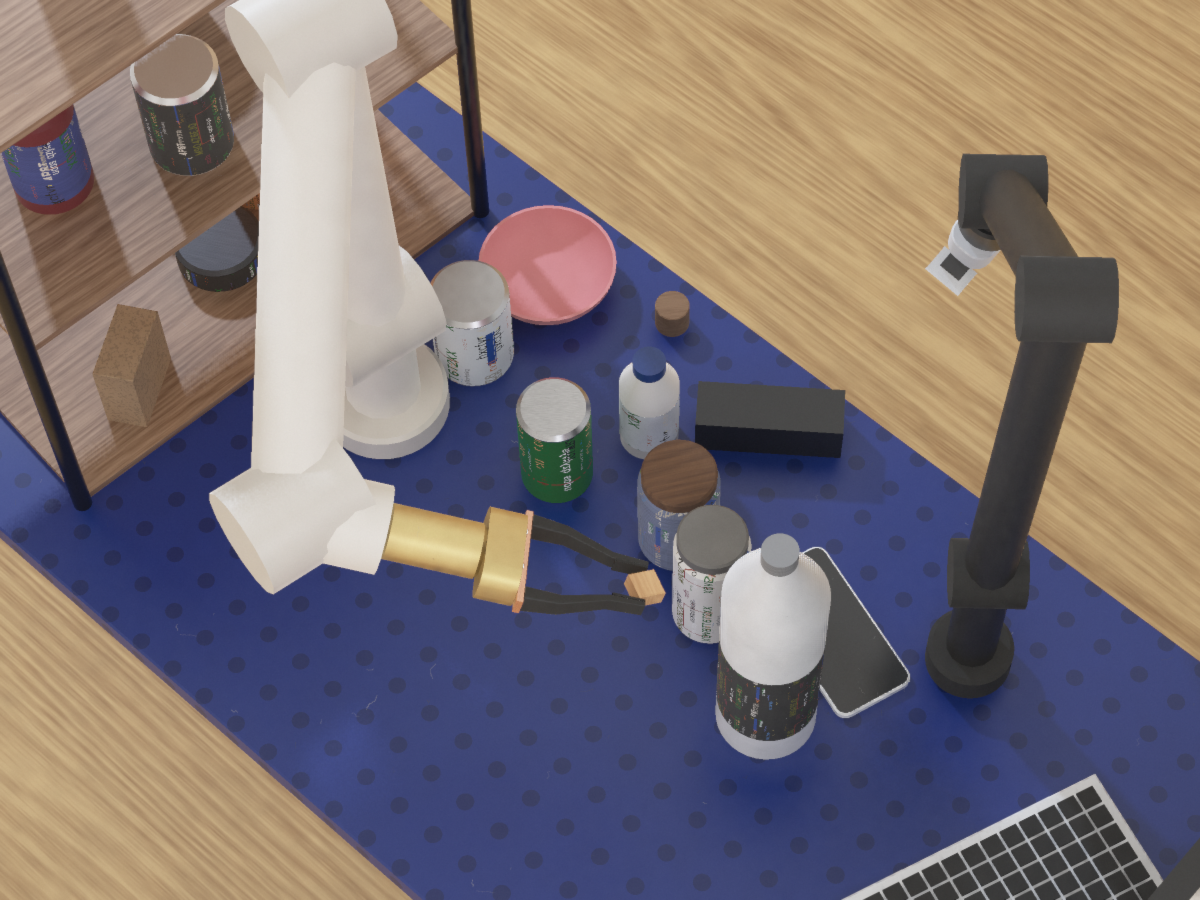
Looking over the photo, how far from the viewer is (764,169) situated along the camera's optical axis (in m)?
3.874

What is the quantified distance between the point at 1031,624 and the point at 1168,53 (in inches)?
66.41

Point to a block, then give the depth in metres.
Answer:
(770, 419), 2.545 metres

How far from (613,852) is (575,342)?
1.676 feet

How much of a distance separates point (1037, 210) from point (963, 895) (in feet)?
2.104

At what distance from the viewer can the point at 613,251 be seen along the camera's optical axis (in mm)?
2648

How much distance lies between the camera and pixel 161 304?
8.725 feet

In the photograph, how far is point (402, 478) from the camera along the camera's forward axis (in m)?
2.573

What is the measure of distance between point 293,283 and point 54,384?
1.889 ft

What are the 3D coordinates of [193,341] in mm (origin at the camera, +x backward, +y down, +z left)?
(-2639, -102, 383)

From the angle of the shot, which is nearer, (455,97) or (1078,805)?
(1078,805)

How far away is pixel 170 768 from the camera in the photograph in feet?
11.322

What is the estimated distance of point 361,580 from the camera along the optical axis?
99.30 inches

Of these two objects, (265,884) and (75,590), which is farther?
(265,884)

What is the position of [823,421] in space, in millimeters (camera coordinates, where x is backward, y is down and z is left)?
(-2543, -26, -203)

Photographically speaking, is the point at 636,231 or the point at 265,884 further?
the point at 636,231

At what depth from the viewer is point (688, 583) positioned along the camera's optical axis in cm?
239.2

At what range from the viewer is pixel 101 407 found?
8.547 feet
